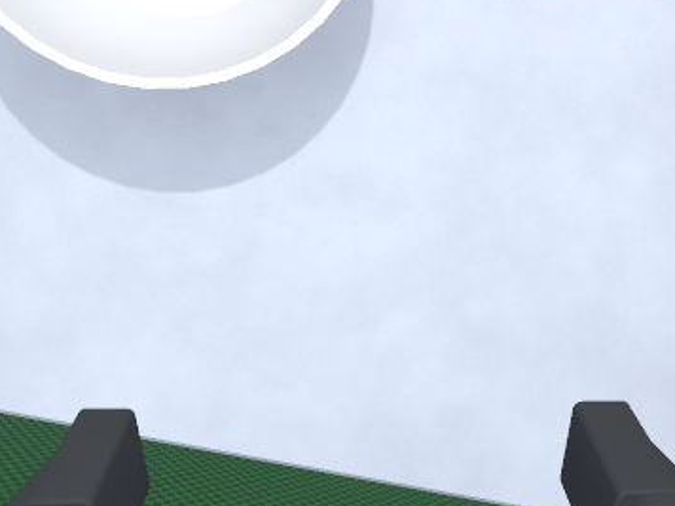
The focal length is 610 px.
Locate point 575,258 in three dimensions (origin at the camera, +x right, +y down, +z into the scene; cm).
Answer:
(8.9, 0.2, 22.5)

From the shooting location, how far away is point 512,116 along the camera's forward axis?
0.22 m

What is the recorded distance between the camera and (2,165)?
216 mm

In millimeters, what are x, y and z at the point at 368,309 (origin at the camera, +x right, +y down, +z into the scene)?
(12, 21, 224)

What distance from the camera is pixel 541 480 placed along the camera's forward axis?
23.0cm

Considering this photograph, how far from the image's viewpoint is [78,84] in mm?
215

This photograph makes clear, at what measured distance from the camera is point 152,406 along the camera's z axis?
223 mm

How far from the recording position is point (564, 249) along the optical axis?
224mm

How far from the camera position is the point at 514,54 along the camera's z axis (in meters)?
0.22

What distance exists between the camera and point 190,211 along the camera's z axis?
219 mm

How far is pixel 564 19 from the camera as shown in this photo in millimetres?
219

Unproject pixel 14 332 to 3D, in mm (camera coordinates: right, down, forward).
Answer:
(-113, 28, 220)

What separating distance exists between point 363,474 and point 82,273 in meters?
0.12
